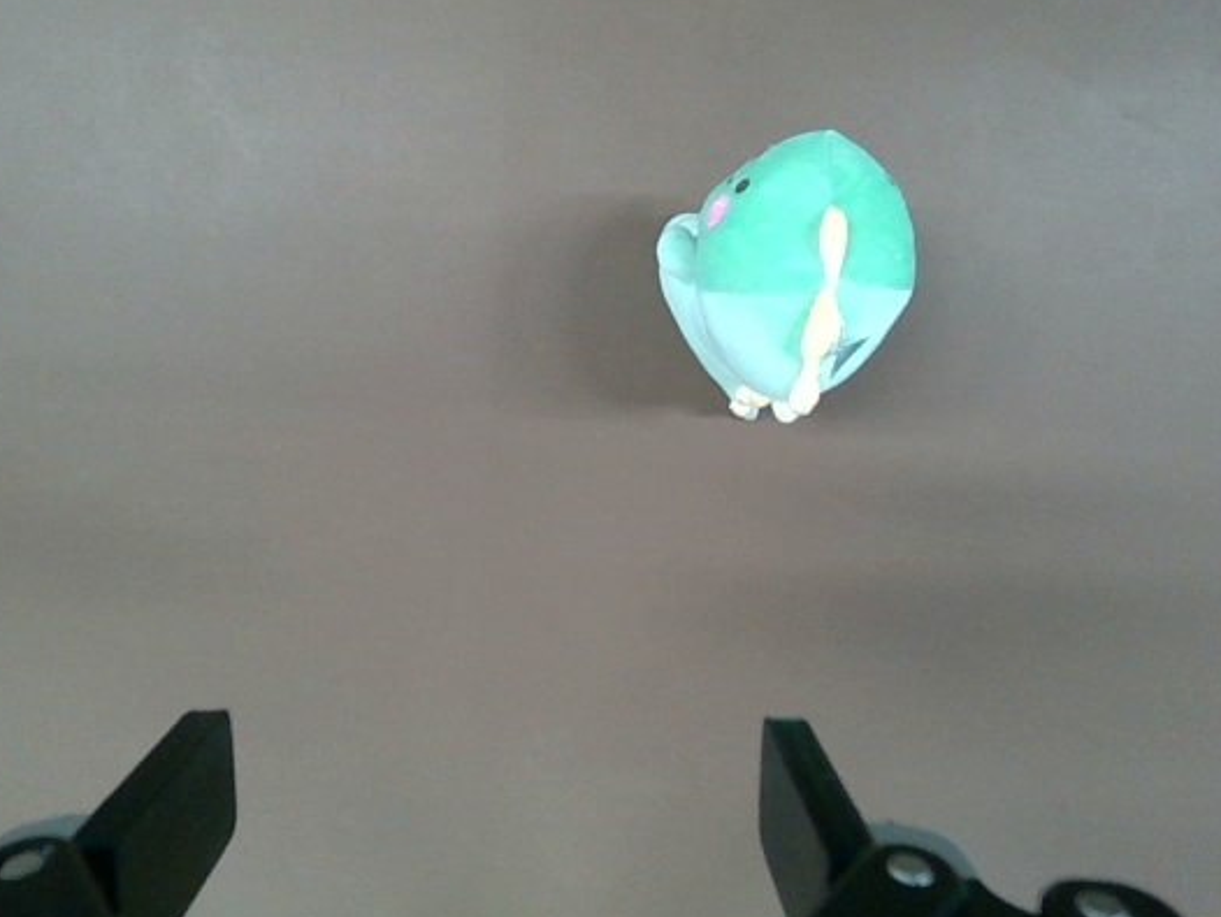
**Question:** Measured side to side, is the plush @ 788,279 larger than 30 cm?
**Answer:** No

**Question:** How far away from the viewer does the plush @ 788,279 sit? Give it in centimeters.
**Answer:** 40.0

